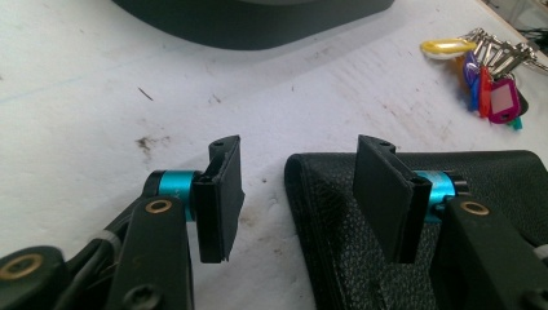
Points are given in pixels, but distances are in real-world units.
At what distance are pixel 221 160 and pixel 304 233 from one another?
53 millimetres

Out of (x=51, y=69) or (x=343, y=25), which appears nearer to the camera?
(x=51, y=69)

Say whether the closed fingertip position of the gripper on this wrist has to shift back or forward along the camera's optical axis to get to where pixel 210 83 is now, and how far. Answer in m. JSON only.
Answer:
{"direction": "forward", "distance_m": 0.027}

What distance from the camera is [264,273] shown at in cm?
10.6

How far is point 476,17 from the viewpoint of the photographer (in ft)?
1.165

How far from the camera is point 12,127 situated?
98 millimetres

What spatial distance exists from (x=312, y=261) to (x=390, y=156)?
53 millimetres

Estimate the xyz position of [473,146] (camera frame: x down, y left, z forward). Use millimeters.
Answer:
(-6, -145, 203)

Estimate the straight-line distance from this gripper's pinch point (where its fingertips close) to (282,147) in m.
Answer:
0.027

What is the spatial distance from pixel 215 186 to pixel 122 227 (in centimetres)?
2.6

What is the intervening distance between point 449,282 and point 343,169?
0.175ft

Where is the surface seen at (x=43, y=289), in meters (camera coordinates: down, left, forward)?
(0.024, 0.040, 0.049)

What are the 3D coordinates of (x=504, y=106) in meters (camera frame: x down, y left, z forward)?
(-0.039, -0.187, 0.225)

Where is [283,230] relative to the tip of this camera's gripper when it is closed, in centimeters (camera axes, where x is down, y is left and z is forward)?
(2.4, 0.6, 0.3)

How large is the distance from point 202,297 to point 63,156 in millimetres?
70

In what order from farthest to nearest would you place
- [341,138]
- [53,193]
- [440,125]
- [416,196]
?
[440,125], [341,138], [53,193], [416,196]

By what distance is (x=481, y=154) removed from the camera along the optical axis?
17.5 centimetres

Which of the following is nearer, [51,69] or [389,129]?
[51,69]

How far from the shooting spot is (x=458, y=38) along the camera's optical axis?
0.274m

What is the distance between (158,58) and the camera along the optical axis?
0.446 feet

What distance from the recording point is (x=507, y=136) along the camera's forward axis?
230 mm

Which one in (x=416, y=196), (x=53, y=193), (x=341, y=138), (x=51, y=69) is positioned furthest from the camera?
(x=341, y=138)

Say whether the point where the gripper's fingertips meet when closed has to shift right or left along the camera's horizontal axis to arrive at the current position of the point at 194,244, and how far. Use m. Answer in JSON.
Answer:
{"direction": "left", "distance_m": 0.036}

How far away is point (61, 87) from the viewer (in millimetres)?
111

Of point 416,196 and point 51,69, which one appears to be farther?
point 51,69

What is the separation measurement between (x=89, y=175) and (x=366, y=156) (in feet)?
0.319

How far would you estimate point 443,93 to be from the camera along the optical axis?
22.4cm
